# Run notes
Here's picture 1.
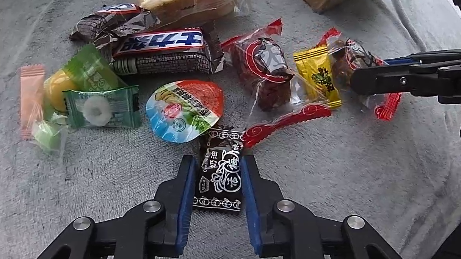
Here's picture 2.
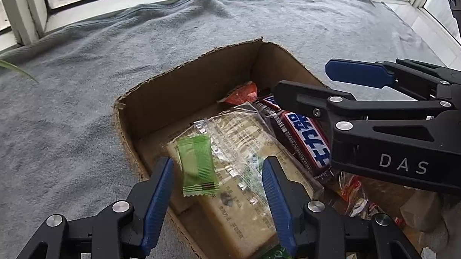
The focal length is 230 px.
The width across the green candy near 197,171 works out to 0.02 m.
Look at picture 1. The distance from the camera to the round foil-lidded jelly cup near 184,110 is 0.12 m.
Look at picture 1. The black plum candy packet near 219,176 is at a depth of 0.12 m.
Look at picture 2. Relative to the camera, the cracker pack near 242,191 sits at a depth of 0.15 m.
